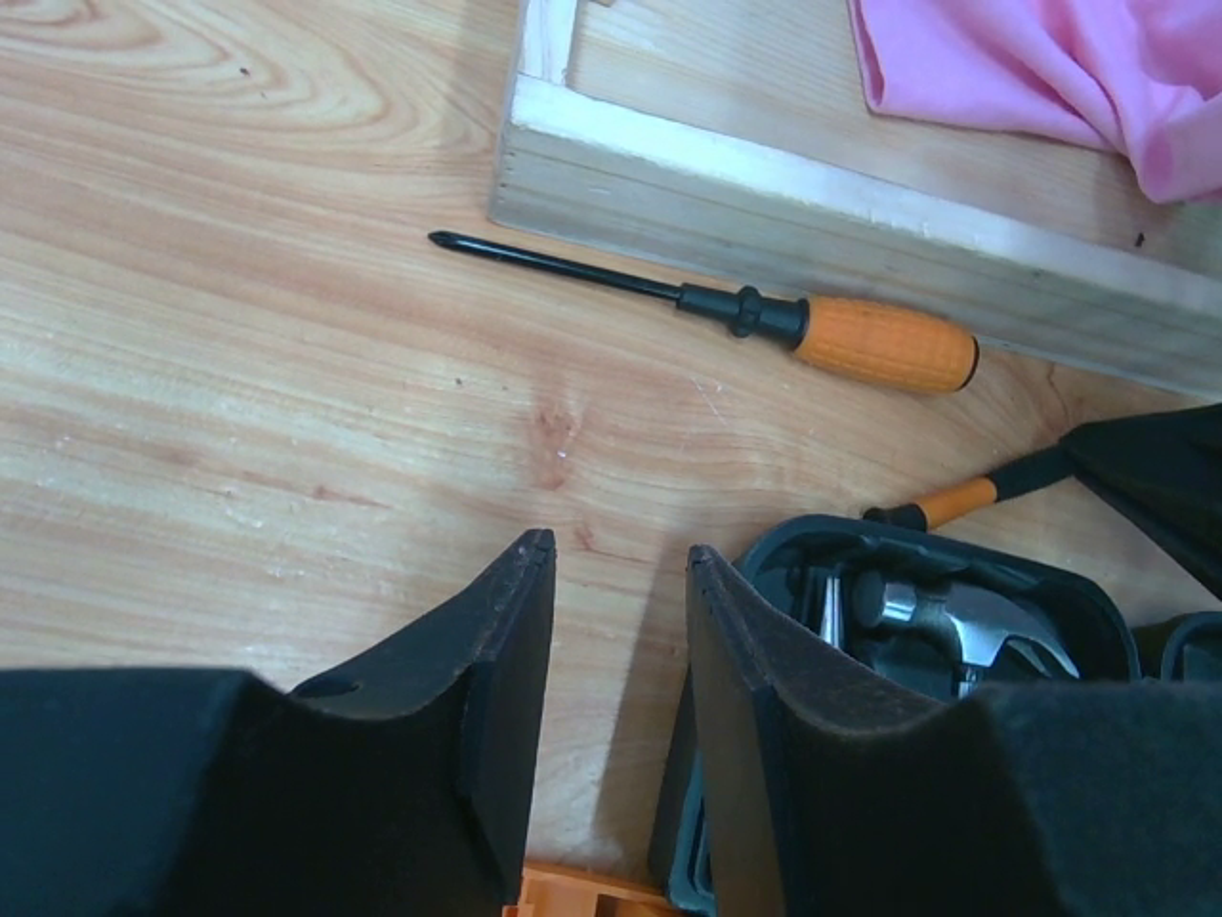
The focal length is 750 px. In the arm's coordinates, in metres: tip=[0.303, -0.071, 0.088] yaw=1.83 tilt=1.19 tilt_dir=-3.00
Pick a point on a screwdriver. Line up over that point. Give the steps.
Screwdriver: at (860, 339)
Going straight down, the gripper lands at: (547, 600)
Error right in the image ≈ 0.093 m
Error up in the image ≈ 0.087 m
Image right, in the arm's axes = (cos(yaw), sin(yaw)) = (cos(1.83), sin(1.83)) = (-0.256, 0.967)
Image up, in the arm's axes = (-sin(yaw), cos(yaw)) = (-0.967, -0.256)
Move = error right × image right + error up × image up = 0.093 × (-0.256, 0.967) + 0.087 × (-0.967, -0.256) = (-0.108, 0.068) m
Target = tip + move = (0.303, -0.071) + (-0.108, 0.068) = (0.195, -0.003) m
Distance to move = √((-0.108)² + 0.068²) = 0.128 m
Already lined up (within 0.02 m)? 0.128 ≥ 0.02, so no
